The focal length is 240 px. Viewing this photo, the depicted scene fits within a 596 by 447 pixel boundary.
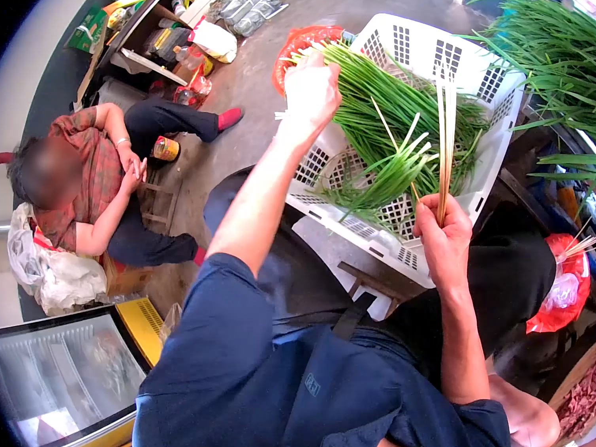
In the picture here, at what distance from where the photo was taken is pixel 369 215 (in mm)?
516

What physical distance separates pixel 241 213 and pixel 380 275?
57.5 centimetres

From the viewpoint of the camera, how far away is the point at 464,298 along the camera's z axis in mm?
233

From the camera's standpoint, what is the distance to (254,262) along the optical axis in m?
0.318

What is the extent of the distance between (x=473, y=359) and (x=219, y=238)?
38.2 centimetres

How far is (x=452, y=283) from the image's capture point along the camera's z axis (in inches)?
9.27

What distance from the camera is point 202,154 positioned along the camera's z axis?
1060mm

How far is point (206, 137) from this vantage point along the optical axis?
0.955 meters

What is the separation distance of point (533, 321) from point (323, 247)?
714 mm

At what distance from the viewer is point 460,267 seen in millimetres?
235

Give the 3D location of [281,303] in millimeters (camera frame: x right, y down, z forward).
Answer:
(-30, 133, 393)

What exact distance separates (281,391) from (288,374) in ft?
0.093

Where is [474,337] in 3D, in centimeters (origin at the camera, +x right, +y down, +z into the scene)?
(22.7, 15.0, 23.0)

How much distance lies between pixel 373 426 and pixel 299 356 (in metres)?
0.129

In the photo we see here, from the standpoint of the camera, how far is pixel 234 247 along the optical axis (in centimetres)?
29.4

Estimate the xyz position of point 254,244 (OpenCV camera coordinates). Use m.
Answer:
(-0.056, 0.027, 0.312)

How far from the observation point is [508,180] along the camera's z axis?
468 millimetres
